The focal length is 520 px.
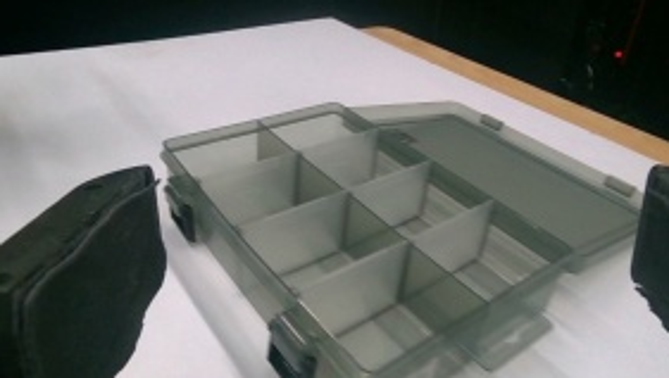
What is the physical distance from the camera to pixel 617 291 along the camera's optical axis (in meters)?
0.287

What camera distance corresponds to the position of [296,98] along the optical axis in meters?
0.476

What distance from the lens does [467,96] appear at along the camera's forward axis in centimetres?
51.1

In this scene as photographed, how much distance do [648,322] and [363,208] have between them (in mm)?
161

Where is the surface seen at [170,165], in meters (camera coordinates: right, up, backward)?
(-0.093, 0.014, -0.297)

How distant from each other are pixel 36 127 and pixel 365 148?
252 millimetres

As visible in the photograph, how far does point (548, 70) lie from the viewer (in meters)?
1.386

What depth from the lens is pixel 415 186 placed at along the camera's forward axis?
31.0 centimetres

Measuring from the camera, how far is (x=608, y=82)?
1.567 meters

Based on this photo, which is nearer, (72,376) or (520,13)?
(72,376)

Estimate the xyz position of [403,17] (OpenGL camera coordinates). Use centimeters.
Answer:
(17.7, 43.8, -128.9)

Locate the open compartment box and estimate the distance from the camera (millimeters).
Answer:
(370, 224), 267 millimeters

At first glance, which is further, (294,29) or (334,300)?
(294,29)

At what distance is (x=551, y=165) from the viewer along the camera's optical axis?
385 millimetres

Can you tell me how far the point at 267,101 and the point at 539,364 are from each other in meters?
0.318

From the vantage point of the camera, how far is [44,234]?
0.066 metres

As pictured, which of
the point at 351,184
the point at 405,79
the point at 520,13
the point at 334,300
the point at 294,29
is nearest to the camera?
the point at 334,300

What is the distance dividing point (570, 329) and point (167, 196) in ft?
0.731
